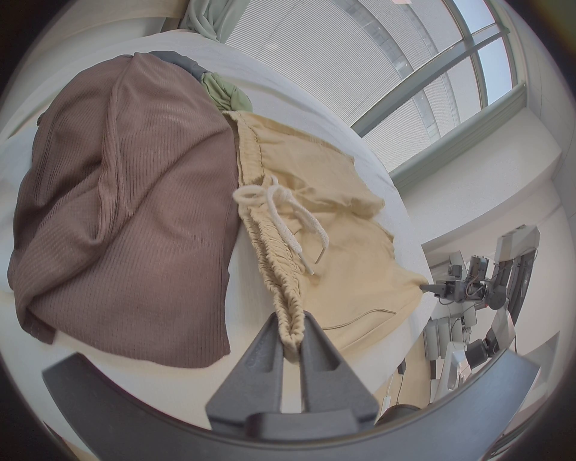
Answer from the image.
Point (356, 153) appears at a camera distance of 68 centimeters.
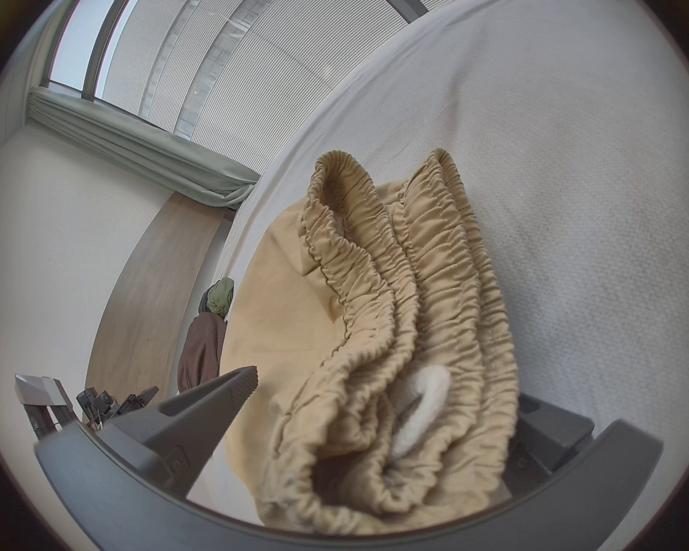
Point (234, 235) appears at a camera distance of 86 centimeters.
